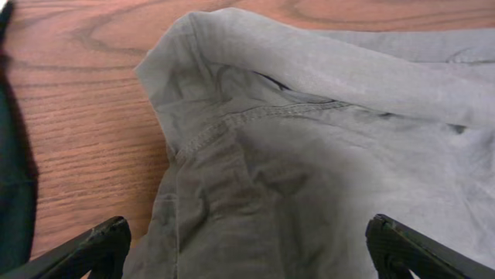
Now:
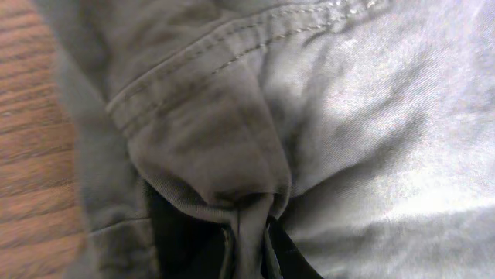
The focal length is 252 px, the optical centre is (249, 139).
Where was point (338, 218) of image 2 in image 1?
out of view
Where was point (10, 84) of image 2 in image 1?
[120, 180]
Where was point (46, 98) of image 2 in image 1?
[136, 189]
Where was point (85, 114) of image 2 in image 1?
[152, 199]
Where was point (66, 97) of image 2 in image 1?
[145, 189]
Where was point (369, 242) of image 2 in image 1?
out of view
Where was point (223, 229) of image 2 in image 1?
on the gripper
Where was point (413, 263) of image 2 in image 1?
out of view
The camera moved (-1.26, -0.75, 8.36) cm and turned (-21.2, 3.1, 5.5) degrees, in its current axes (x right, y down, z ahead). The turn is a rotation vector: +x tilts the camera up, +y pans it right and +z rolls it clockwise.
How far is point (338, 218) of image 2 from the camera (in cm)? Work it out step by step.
In image 1: out of view, so can't triangulate
Depth by eye: about 11.7 cm
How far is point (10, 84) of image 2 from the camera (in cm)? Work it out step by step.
In image 1: (120, 180)
Lens distortion: small
Corrected for the turn = (120, 180) rotated by (21.2, -3.1, -5.5) degrees = (102, 99)
Shift in x = 102 - 10 = 92 px
Pixels from centre = 102 - 249 = -147 px
Depth = (focal length * move right - pixels from centre * move ahead) / shift = (252 * (-1.26) - (-147) * 8.36) / 92 = (-317.52 - (-1228.92)) / 92 = 911.4 / 92 = 9.9 cm
